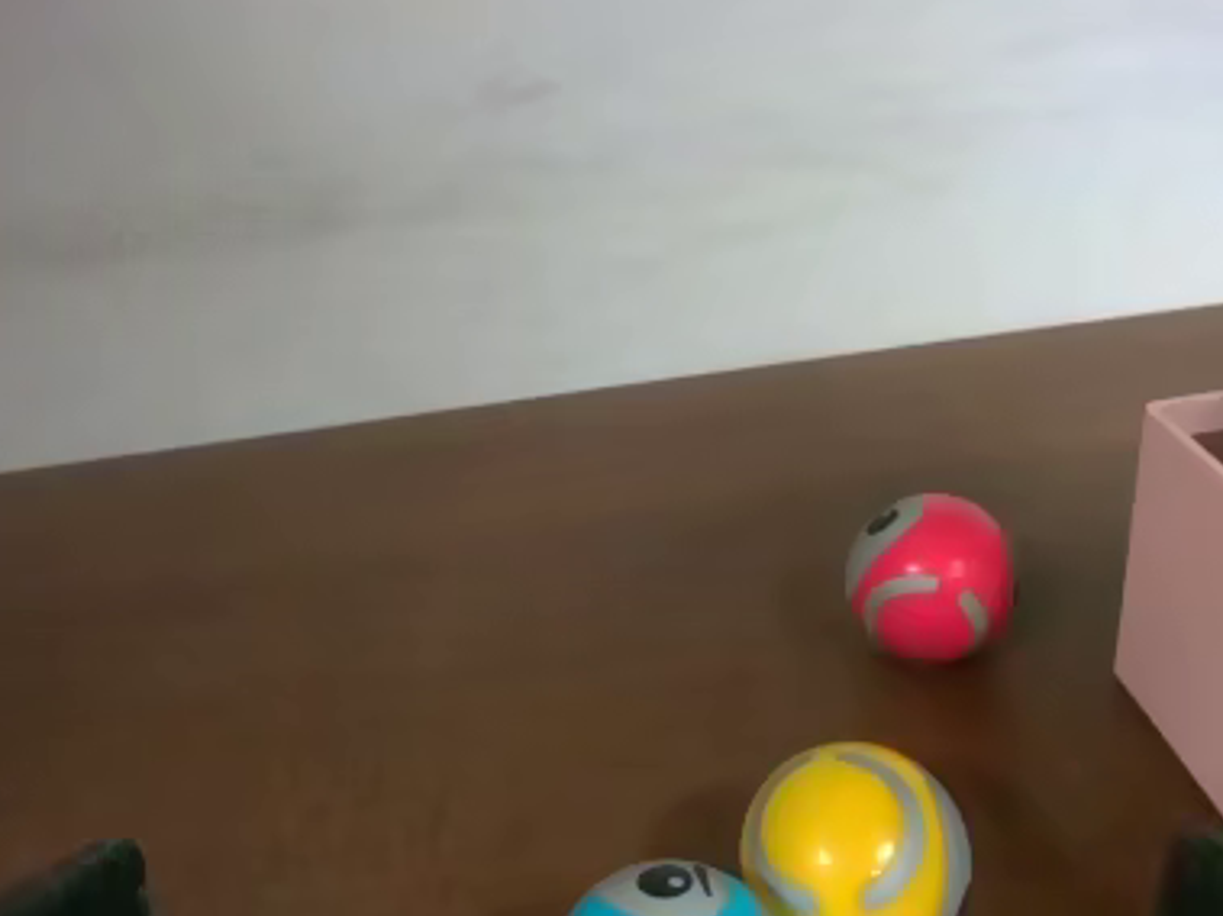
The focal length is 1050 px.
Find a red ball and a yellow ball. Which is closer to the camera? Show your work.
Red ball: pixel (927, 569), depth ≈ 35.0 cm
Yellow ball: pixel (853, 827), depth ≈ 25.1 cm
Comparison: 25.1 < 35.0
Answer: yellow ball
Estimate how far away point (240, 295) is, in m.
0.587
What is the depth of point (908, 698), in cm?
36.3
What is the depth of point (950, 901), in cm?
25.7
